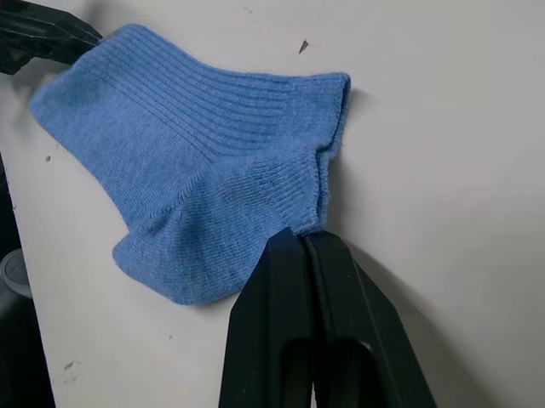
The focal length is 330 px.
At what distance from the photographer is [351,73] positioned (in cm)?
12.1

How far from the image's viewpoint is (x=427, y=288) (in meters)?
0.086

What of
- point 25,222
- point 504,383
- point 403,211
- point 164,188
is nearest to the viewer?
point 504,383

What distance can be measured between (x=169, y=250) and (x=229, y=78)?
75 millimetres

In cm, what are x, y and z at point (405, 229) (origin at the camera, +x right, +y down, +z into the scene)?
(3.8, 0.7, 9.3)

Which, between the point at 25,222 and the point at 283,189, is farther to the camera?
the point at 25,222

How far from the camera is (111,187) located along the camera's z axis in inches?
5.79

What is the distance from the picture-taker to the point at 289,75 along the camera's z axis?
0.441ft

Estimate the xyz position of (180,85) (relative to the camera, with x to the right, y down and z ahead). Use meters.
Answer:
(-0.042, -0.055, 0.154)

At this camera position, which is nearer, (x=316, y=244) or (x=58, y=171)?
(x=316, y=244)

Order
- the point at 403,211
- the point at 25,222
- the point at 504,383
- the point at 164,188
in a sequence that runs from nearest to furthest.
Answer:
the point at 504,383
the point at 403,211
the point at 164,188
the point at 25,222

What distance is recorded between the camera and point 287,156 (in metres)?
0.103

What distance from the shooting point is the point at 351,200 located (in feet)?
0.331

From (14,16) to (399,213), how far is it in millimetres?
248

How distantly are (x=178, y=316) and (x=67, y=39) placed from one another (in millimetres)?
185

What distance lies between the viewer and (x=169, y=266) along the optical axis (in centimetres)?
10.8

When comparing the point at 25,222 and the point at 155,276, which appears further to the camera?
the point at 25,222

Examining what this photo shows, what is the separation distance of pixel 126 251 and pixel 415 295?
0.315 feet

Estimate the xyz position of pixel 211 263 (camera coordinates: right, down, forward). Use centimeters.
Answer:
(-1.9, 1.9, 10.7)

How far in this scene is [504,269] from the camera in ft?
0.268

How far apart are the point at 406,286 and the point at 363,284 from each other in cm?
2.5

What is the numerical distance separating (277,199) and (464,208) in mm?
52

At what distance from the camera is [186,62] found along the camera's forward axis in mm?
159
